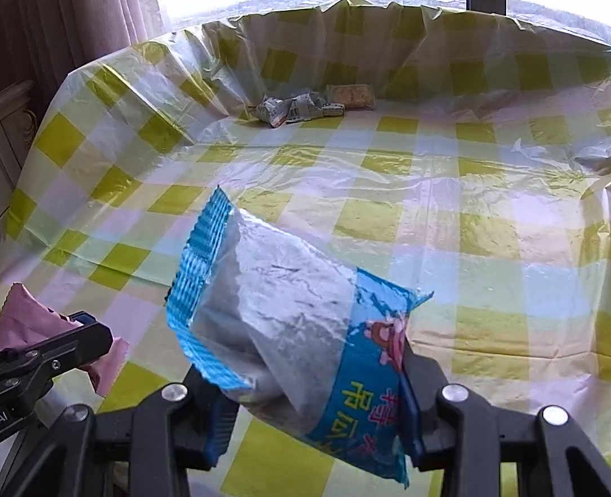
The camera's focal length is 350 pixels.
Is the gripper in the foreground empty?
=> No, the gripper in the foreground is holding a packet.
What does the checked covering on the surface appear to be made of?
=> The checked covering appears to be made of thin, glossy plastic.
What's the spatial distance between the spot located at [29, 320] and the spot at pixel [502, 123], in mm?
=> 550
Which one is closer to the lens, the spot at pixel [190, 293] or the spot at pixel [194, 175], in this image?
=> spot at pixel [190, 293]
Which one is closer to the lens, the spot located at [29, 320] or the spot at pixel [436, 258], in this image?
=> spot located at [29, 320]
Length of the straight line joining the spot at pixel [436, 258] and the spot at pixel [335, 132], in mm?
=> 263
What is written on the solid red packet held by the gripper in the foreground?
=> The packet in the foreground is not solid red; it is blue and silver, with yellow and pink lettering.
